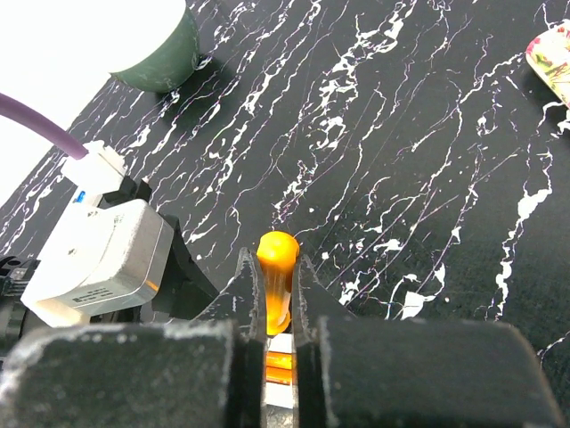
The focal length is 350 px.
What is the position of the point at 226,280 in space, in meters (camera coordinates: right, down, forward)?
(-0.058, 0.059, 0.327)

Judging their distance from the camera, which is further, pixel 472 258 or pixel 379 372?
pixel 472 258

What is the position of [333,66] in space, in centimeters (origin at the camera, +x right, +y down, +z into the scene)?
(5.2, -17.5, 40.2)

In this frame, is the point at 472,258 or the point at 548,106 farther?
the point at 548,106

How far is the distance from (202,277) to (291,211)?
0.110m

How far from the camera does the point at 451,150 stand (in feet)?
0.952

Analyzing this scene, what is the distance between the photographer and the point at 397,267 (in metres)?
0.264

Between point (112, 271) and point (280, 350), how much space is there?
15.6 cm

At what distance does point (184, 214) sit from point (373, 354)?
38.1cm

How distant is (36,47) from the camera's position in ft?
1.974

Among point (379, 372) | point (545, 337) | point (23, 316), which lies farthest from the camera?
point (545, 337)

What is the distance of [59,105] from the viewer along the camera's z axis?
649 mm

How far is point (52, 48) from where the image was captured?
2.030 ft

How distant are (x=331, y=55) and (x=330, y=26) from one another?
0.189 ft

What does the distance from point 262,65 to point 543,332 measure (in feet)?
1.377

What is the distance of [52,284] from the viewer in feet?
0.448

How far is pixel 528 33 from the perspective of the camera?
31.0 cm

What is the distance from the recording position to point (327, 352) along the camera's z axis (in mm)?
36

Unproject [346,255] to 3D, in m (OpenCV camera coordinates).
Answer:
(0.048, 0.031, 0.286)

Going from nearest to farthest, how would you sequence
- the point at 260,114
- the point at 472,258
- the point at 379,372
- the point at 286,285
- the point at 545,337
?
the point at 379,372 → the point at 286,285 → the point at 545,337 → the point at 472,258 → the point at 260,114

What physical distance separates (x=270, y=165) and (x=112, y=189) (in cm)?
22.9

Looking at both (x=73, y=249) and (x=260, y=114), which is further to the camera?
(x=260, y=114)

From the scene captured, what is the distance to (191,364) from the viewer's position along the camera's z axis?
0.035 m
